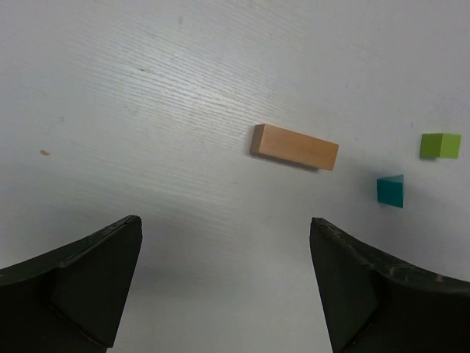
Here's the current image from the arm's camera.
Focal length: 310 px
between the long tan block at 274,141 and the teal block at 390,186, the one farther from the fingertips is the teal block.
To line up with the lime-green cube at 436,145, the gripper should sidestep right.
